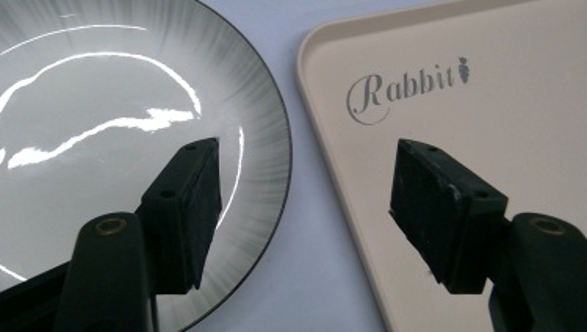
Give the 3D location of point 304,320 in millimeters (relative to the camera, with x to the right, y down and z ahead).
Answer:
(6, 81, 178)

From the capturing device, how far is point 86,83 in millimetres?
178

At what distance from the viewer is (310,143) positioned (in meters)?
0.20

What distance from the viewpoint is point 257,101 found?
184mm

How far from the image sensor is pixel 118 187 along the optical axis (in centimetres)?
17.0

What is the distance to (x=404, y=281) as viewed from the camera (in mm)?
194

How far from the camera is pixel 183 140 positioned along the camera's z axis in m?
0.18

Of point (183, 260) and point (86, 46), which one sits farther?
point (86, 46)

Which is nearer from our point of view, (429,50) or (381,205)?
(381,205)

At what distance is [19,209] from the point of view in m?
0.16

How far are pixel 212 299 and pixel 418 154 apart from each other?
0.359 ft

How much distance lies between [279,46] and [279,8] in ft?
0.09

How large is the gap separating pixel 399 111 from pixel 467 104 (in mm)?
53

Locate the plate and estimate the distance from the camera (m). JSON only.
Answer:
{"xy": [94, 94], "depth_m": 0.177}

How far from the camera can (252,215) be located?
0.563 feet

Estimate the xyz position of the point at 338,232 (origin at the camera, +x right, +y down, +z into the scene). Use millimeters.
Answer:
(26, 38, 193)
